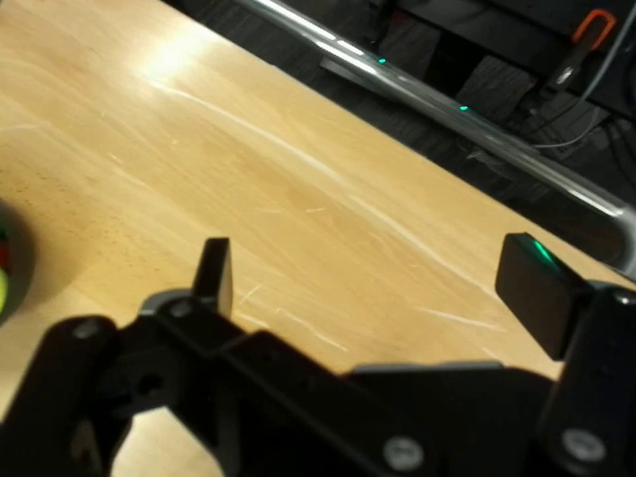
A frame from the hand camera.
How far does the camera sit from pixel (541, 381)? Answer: Pixel (541, 381) sits about 9.1 cm away.
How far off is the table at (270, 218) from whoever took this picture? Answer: Maybe 47.1 cm.
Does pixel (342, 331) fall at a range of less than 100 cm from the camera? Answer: Yes
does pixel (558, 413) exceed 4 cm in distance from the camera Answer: Yes
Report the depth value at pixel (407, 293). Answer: Roughly 45.7 cm.
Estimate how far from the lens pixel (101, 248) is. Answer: 49.2 cm, roughly.
